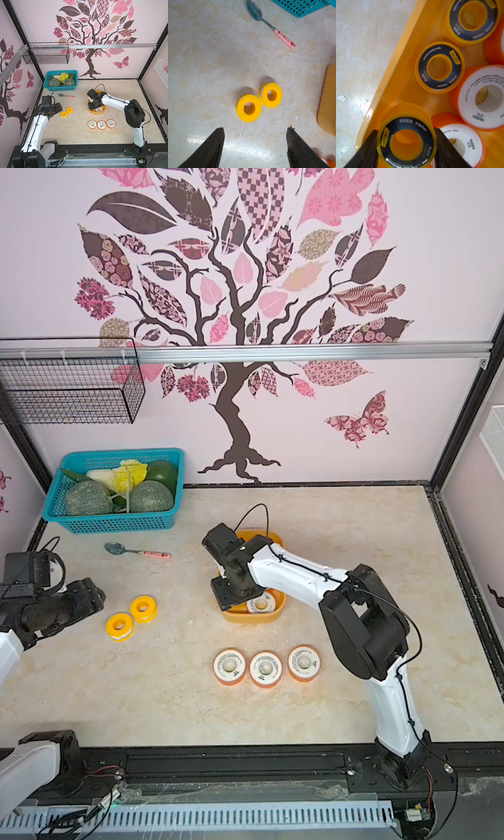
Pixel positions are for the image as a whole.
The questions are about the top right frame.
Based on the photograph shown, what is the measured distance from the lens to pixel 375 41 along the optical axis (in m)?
0.124

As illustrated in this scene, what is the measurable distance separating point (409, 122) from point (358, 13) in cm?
14.7

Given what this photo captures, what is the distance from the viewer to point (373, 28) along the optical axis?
0.121 meters

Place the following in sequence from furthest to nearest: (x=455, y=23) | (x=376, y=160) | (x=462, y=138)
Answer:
(x=462, y=138) → (x=455, y=23) → (x=376, y=160)

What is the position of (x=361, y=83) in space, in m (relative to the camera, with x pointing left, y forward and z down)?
(0.090, 0.132, 0.000)

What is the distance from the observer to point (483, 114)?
125 millimetres

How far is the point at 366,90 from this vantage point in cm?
13.4

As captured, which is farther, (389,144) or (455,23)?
(455,23)

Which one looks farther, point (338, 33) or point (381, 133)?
point (338, 33)

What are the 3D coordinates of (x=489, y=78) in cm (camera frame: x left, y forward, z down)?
(-7.6, 11.8, -0.6)

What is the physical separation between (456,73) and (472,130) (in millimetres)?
69

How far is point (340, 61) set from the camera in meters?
0.124

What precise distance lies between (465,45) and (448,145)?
0.100 metres

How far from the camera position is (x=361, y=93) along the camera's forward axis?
0.134m

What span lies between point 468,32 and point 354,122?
197 mm

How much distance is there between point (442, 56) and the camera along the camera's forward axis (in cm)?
11.6

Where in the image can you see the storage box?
[395,69]

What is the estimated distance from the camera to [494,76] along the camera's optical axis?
11.8 cm
